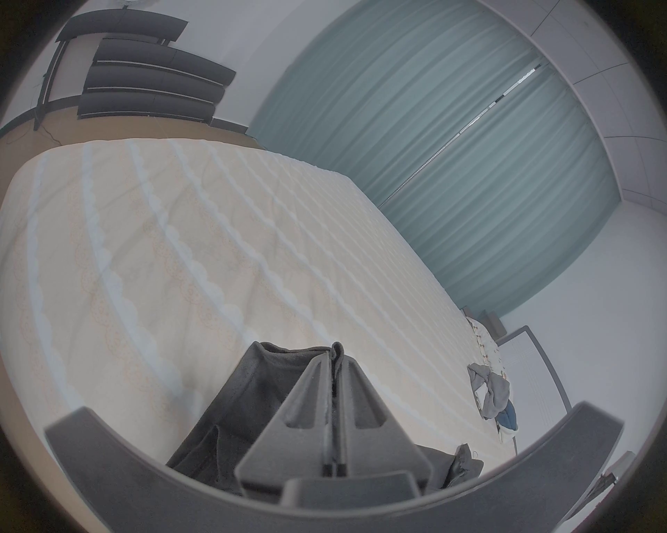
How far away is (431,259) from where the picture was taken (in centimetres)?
147.3

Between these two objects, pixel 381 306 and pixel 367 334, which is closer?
pixel 367 334

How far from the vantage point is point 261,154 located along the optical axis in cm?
43.3

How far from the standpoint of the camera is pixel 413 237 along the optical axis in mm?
1454

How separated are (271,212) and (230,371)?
27.0 centimetres

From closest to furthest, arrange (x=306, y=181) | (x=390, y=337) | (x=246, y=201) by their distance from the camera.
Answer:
(x=246, y=201) < (x=390, y=337) < (x=306, y=181)

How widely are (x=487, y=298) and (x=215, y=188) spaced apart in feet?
7.13

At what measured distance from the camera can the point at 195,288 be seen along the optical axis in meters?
0.15

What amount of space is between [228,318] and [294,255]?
152 mm

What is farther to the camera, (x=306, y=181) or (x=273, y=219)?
(x=306, y=181)

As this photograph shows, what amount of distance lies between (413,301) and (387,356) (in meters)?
0.32

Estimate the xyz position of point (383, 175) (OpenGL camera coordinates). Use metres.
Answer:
(0.423, 0.757, -1.372)

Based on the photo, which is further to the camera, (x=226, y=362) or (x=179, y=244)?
(x=179, y=244)

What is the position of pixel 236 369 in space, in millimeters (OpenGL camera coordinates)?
(-82, -87, -128)

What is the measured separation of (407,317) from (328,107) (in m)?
1.83

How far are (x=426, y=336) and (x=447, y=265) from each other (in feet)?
4.17

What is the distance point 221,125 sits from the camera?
1.36 metres

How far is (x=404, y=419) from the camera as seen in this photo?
216 mm

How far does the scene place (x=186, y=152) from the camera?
0.749ft

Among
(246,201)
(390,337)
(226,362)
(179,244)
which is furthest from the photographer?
(390,337)

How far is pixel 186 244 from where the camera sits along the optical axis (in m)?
0.16

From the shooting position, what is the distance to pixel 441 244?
1404 millimetres

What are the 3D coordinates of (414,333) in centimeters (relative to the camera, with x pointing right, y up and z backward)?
(20.5, -16.9, -41.3)
